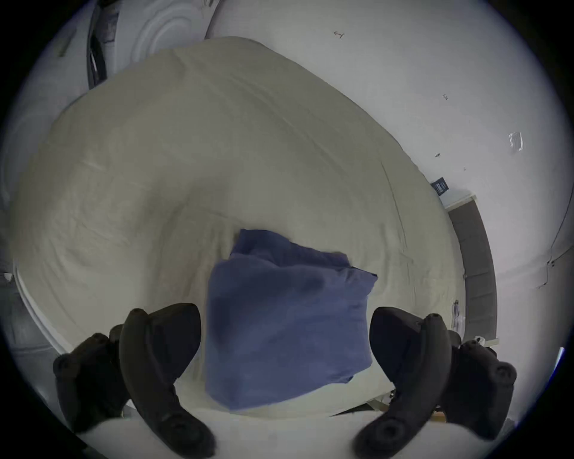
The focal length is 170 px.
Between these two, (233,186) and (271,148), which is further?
(271,148)

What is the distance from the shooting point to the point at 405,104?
0.620 meters

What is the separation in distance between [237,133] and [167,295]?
24.7 cm

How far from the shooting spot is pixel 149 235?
0.143 metres

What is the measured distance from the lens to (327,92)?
21.30 inches

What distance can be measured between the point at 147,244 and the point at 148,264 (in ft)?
0.071

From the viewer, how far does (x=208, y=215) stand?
0.601 feet

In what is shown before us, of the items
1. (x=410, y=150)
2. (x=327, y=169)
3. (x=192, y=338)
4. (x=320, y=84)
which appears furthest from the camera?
(x=410, y=150)

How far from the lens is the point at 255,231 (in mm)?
197

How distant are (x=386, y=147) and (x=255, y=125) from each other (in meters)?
0.637

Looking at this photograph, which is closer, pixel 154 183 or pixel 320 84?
pixel 154 183

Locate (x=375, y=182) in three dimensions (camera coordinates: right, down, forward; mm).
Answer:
(229, -125, 393)

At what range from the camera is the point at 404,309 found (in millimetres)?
302

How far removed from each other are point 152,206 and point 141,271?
7.3 cm

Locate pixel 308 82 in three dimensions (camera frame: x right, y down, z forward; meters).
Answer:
(0.083, -0.586, 0.499)

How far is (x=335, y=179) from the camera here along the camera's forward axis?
12.01 inches

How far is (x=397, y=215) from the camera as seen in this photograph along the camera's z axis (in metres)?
0.398

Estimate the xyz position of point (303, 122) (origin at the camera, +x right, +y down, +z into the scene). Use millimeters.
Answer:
(36, -240, 330)

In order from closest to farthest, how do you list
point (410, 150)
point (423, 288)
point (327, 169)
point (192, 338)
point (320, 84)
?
point (192, 338), point (327, 169), point (423, 288), point (320, 84), point (410, 150)

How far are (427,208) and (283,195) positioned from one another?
2.660 feet

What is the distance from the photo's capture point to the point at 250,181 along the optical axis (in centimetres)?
22.1

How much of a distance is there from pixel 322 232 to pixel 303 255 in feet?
0.177

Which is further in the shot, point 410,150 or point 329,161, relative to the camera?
point 410,150
